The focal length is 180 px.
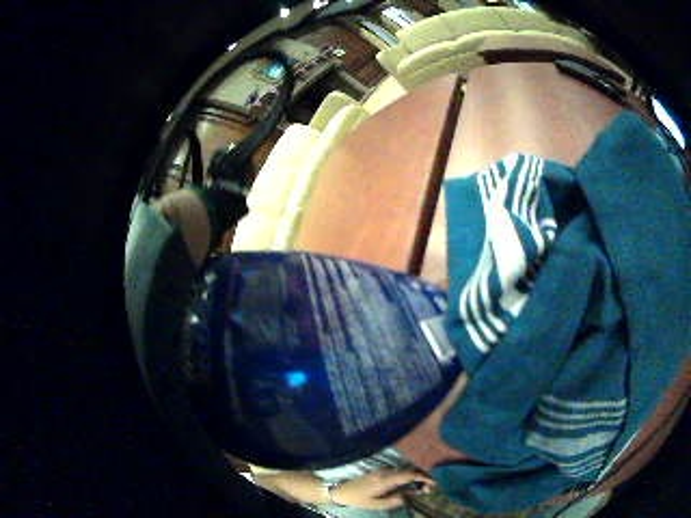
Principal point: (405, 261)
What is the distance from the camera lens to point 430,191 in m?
0.222

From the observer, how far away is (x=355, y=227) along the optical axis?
0.312 m

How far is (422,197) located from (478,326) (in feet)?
0.580

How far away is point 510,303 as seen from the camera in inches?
3.55

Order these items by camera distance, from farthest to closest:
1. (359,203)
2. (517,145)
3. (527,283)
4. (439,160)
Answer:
(359,203)
(439,160)
(517,145)
(527,283)

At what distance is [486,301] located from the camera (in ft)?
0.310

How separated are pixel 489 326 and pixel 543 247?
0.055 metres

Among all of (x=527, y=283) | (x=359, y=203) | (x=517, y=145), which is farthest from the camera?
(x=359, y=203)

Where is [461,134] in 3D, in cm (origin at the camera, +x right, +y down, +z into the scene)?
(7.9, -17.9, 20.1)

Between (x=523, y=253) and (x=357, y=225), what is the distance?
279mm

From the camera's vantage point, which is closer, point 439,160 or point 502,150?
point 502,150

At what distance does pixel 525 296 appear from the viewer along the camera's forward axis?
8.6 cm

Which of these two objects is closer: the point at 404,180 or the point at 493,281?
the point at 493,281

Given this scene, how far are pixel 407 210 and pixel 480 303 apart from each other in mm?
171

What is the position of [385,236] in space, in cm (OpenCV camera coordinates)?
(-2.8, -3.5, 25.0)

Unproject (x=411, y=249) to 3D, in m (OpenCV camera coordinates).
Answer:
(0.007, -0.014, 0.213)

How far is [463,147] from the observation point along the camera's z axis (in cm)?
19.5

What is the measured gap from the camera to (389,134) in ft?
1.086

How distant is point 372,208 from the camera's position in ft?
0.956

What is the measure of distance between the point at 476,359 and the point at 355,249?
25.3cm

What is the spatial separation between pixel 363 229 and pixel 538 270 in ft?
0.857

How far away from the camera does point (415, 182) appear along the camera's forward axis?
237 mm

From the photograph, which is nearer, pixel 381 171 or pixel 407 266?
pixel 407 266
